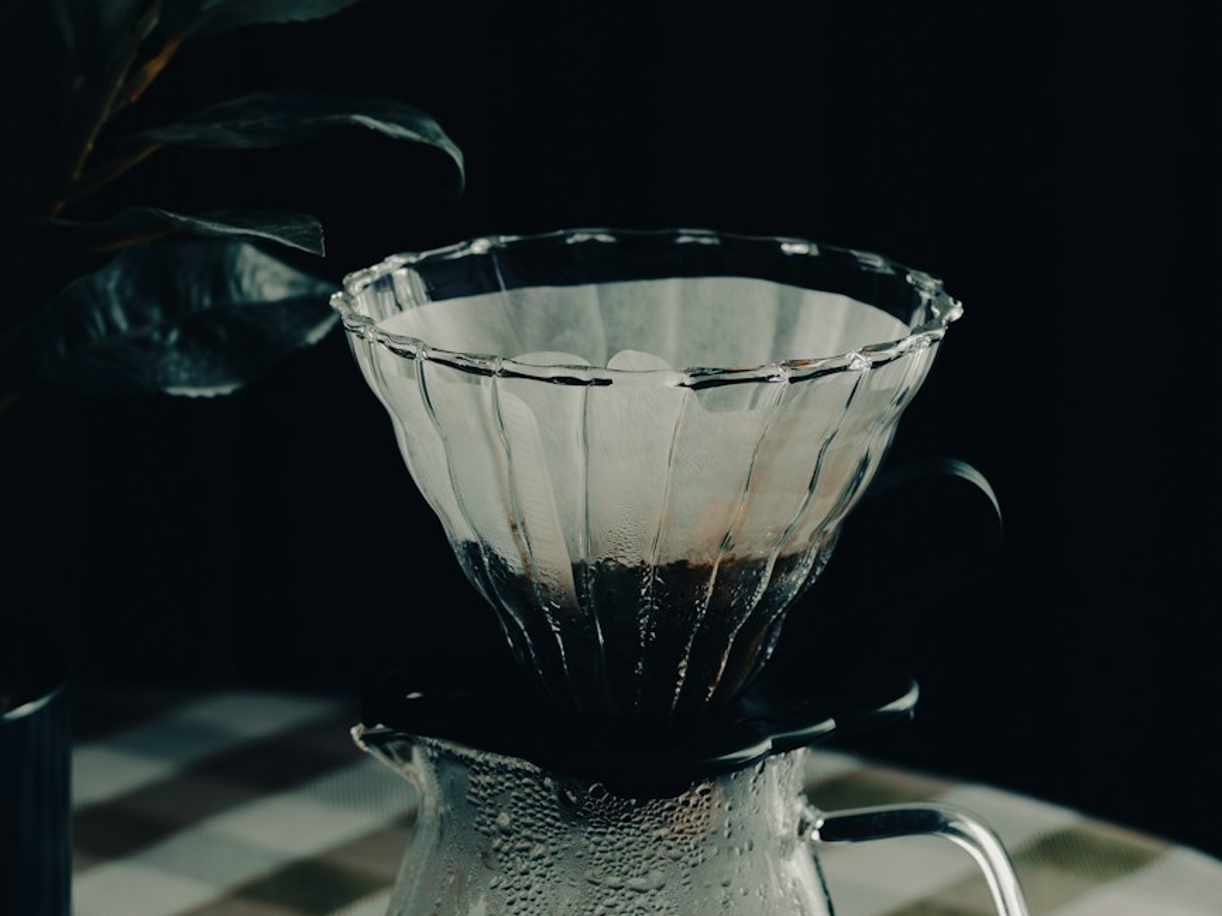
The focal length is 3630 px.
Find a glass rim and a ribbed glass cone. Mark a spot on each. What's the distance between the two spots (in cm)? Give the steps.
Glass rim: at (663, 376), depth ≈ 64.7 cm
Ribbed glass cone: at (641, 435), depth ≈ 65.5 cm
Difference in the image plane ≈ 1.1 cm
Depth difference = 65.5 - 64.7 = 0.8 cm
Distance = √(difference in the image plane² + depth difference²) = √(1.1² + 0.8²) = 1.4 cm
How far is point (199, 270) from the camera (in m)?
0.765
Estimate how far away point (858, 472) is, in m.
0.686
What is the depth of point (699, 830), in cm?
69.2
